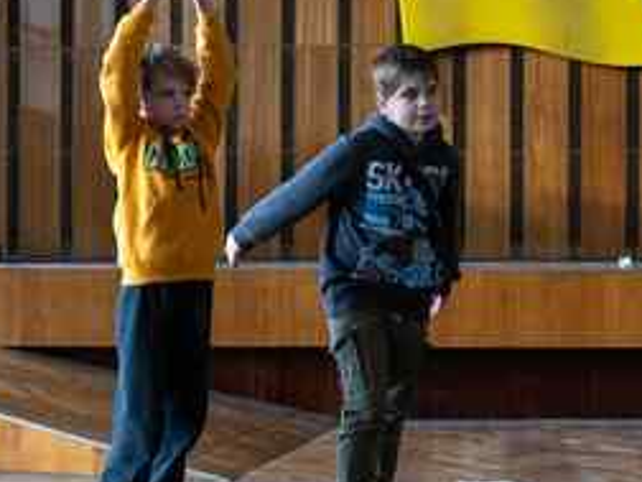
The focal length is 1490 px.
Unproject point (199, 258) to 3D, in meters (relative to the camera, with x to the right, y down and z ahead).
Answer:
(-0.25, 0.04, 3.07)

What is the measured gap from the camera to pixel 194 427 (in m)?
3.11

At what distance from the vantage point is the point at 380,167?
315 centimetres

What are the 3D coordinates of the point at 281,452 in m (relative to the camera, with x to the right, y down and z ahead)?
(-0.13, 0.71, 5.01)

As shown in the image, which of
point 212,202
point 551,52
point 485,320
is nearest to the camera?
point 212,202

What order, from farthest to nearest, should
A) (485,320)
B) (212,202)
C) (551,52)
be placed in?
(551,52) → (485,320) → (212,202)

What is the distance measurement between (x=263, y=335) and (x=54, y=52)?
7.18 ft

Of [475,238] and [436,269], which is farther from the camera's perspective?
[475,238]

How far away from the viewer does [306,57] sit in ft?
24.1

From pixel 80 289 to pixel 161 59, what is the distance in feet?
10.3

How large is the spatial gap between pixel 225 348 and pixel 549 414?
1.36 meters

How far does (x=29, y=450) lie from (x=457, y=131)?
3289 millimetres

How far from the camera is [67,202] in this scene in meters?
7.47

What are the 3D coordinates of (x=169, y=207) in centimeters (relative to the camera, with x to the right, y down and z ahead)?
(-31, -7, 304)

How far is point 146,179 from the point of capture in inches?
120

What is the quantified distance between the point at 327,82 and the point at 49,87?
1389 mm

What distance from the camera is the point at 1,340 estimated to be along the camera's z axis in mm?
6142

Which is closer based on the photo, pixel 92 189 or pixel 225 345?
pixel 225 345

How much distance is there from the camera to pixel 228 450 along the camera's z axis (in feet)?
15.8

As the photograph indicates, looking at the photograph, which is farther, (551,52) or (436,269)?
(551,52)

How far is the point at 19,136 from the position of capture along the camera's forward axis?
7497 millimetres

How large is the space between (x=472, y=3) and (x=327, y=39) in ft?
2.42

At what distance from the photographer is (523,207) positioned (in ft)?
23.7
